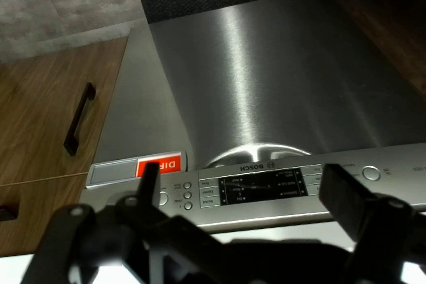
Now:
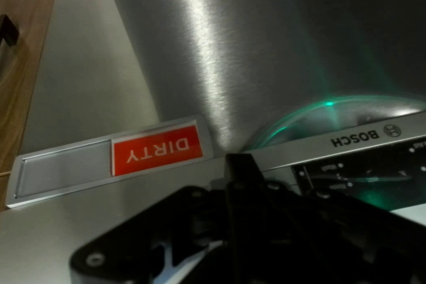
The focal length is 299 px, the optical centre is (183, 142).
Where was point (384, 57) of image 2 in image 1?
[292, 125]
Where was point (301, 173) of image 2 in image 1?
[222, 182]
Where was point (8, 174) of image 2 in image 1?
[86, 173]
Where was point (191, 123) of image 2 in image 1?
[178, 154]
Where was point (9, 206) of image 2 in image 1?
[87, 187]
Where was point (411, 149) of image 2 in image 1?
[277, 175]
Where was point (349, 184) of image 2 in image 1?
[242, 188]
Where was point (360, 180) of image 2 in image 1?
[248, 187]
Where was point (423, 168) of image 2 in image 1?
[279, 184]
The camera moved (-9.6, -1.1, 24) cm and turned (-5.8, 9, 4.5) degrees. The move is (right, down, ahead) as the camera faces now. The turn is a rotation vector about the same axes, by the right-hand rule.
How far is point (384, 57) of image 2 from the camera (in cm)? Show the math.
In image 1: (292, 125)
Lens distortion: small
Corrected for the turn = (292, 125) rotated by (5.8, -9, -4.5) degrees = (239, 89)
Disparity in x = 239 - 384 = -145 px
Pixels from centre = 239 - 183 = 56 px
Depth = (focal length × move right - pixels from centre × move ahead) / disparity = (299 × (-9.6) - 56 × 24) / (-145) = (-2870.4 - 1344) / (-145) = -4214.4 / (-145) = 29.1 cm
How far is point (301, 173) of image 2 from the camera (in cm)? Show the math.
In image 1: (222, 182)
Lens distortion: small
Corrected for the turn = (222, 182) rotated by (5.8, -9, -4.5) degrees = (176, 150)
Disparity in x = 176 - 301 = -125 px
Pixels from centre = 176 - 183 = -7 px
Depth = (focal length × move right - pixels from centre × move ahead) / disparity = (299 × (-9.6) - (-7) × 24) / (-125) = (-2870.4 - (-168)) / (-125) = -2702.4 / (-125) = 21.6 cm
